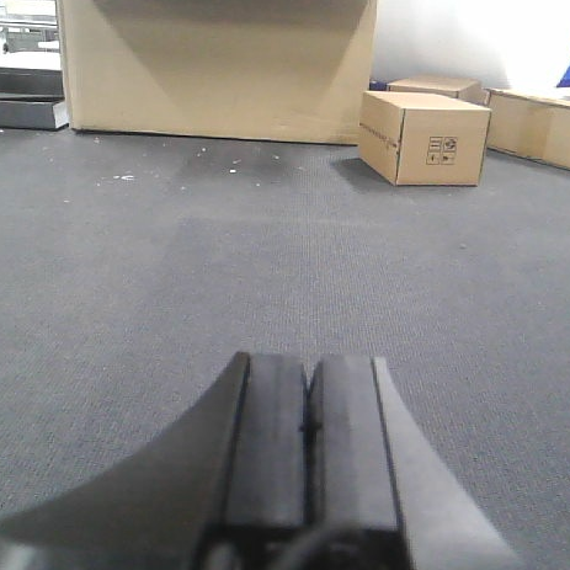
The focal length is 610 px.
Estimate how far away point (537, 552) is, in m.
0.257
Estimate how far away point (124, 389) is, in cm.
34.4
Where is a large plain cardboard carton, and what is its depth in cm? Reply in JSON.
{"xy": [276, 69], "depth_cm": 89.6}
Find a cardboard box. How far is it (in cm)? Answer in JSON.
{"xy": [424, 139], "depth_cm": 72.5}
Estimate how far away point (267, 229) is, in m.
0.588
